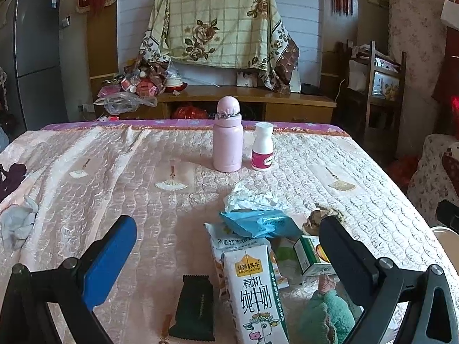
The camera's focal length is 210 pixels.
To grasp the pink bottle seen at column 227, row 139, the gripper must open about 2.7 inches.
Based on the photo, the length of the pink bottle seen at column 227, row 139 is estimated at 6.8 inches.
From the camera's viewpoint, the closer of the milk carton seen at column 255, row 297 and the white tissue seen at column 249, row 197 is the milk carton.
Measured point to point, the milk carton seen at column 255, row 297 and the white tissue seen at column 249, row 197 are 7.7 inches apart.
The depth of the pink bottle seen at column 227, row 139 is 17.9 inches.
